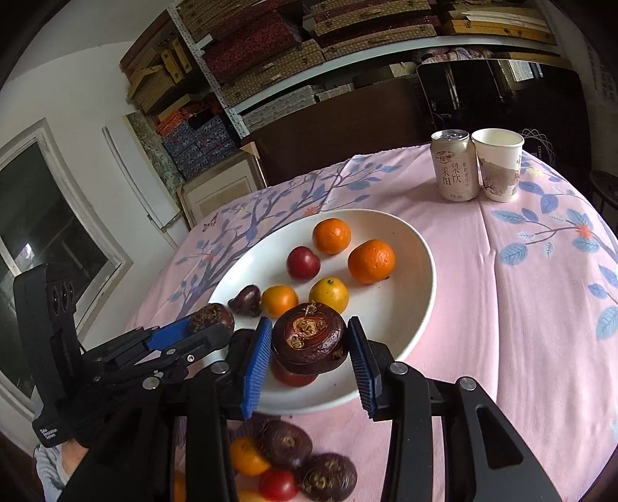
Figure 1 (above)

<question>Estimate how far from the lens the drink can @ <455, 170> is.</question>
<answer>24.4 centimetres</answer>
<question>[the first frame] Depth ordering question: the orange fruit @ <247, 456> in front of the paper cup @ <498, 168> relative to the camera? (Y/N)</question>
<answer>Y</answer>
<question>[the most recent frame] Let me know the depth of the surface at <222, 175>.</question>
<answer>120.2 centimetres</answer>
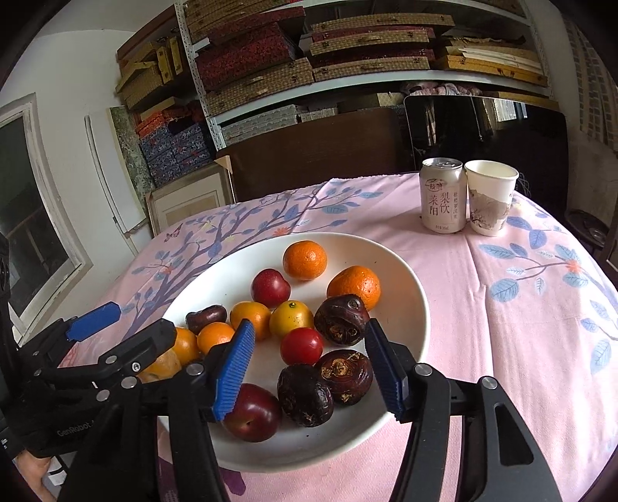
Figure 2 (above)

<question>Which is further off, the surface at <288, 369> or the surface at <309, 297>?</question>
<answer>The surface at <309, 297></answer>
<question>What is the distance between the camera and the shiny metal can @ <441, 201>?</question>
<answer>25.1 centimetres</answer>
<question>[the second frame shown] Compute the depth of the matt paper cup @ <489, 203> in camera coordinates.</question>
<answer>21.5 centimetres</answer>
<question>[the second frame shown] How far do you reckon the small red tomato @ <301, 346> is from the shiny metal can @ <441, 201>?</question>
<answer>23.3 centimetres</answer>
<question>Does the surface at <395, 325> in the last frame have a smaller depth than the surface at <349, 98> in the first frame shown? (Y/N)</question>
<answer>Y</answer>
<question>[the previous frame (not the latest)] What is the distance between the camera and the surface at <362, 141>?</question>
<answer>97.3 centimetres</answer>
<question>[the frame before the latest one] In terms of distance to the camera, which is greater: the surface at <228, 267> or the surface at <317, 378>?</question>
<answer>The surface at <228, 267></answer>
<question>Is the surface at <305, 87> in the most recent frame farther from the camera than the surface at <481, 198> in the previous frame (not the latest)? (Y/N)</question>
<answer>Y</answer>
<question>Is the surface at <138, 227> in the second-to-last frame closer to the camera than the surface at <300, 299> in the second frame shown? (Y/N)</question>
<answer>N</answer>
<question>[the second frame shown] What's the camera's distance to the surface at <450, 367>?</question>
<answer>14.2 centimetres</answer>
